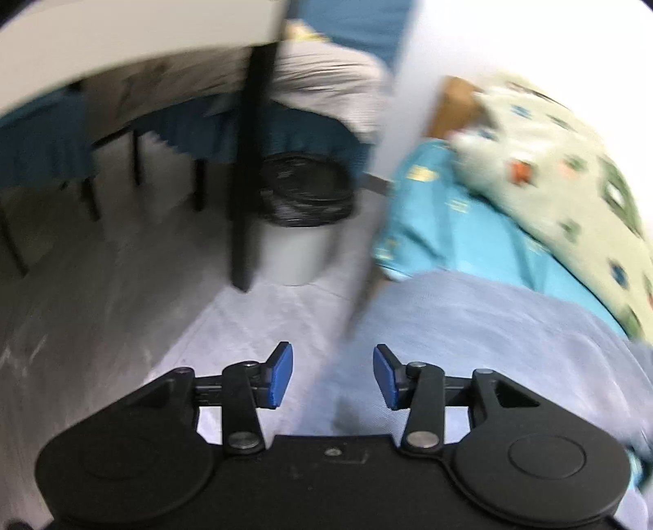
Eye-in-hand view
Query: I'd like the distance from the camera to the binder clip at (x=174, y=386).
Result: I can't find the binder clip in this picture.
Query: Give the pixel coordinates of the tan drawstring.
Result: I don't see any tan drawstring in this image.
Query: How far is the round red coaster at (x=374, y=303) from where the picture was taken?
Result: I don't see a round red coaster.
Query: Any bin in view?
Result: yes
